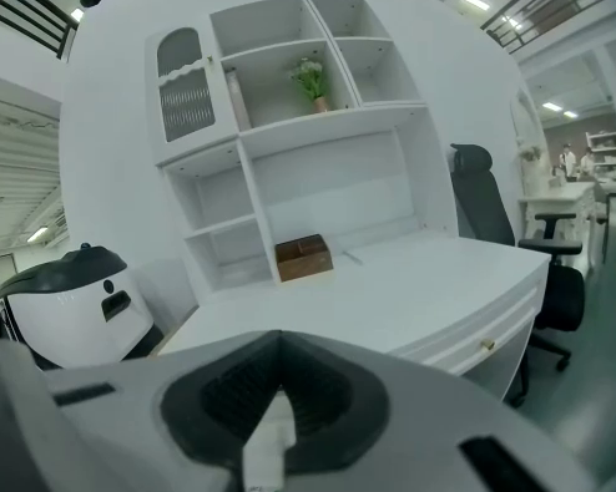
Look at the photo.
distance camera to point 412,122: 65cm
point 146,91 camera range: 40cm
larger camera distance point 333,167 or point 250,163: point 333,167
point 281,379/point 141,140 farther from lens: point 141,140
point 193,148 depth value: 47cm
